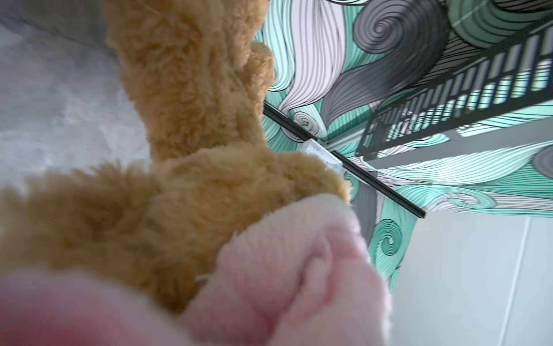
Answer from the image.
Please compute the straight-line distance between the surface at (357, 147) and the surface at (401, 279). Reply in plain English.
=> Straight-line distance, the surface at (357, 147) to the surface at (401, 279): 28.8 inches.
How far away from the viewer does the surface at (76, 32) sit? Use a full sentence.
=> Relative to the camera, the surface at (76, 32) sits at a depth of 4.4 inches.
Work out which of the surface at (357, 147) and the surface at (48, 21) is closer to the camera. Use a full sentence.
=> Comparing the surface at (357, 147) and the surface at (48, 21), the smaller distance from the camera belongs to the surface at (48, 21).
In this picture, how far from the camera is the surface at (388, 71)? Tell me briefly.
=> The scene depth at the surface at (388, 71) is 15.8 inches.
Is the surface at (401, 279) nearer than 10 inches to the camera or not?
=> no
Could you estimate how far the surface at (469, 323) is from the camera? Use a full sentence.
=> The z-distance from the camera to the surface at (469, 323) is 25.0 inches.
